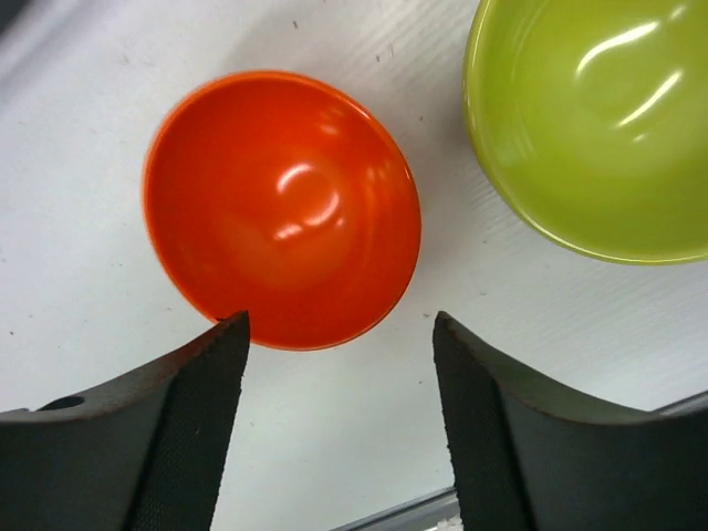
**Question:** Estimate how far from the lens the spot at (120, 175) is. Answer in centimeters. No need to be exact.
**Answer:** approx. 23 cm

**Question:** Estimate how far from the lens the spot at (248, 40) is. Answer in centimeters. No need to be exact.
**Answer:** approx. 20 cm

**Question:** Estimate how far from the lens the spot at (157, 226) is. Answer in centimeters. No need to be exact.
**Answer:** approx. 19 cm

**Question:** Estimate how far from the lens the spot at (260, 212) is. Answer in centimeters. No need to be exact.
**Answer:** approx. 21 cm

